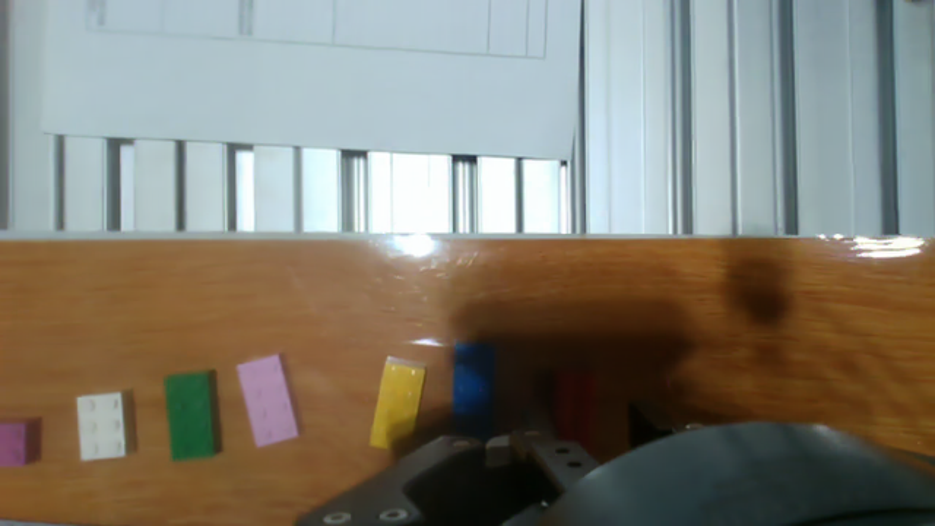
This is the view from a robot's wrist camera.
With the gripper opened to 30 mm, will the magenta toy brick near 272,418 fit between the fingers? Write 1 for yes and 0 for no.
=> 1
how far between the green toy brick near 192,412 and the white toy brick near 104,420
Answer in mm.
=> about 32 mm
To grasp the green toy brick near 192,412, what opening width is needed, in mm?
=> about 18 mm
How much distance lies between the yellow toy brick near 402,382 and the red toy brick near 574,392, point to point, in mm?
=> about 70 mm
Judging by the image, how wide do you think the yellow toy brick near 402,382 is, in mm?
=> about 16 mm
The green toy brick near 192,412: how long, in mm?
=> about 32 mm
